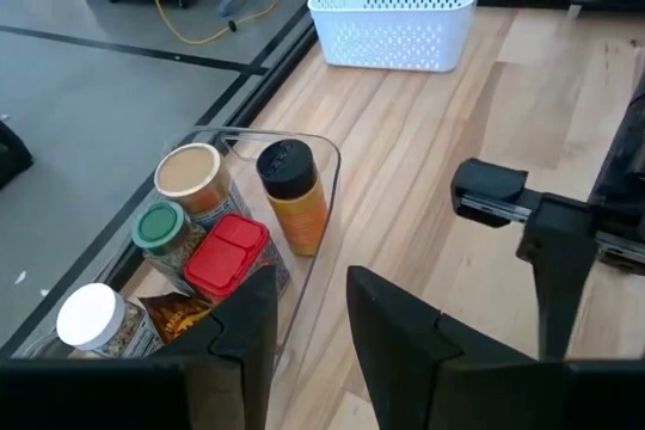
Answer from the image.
left or right for the white-lid jar at [104, 326]
=> Left.
Measure the gap from the fingertips to the red-lid box at [237, 249].
=> 19 cm.
if the hand moves 20 cm straight ahead, does it still fall short of the white-lid jar at [104, 326]
=> Nope.
In this camera frame, is the white-lid jar at [104, 326] above or below where the gripper is pointing, i.e. should it move up or down?
=> Down.
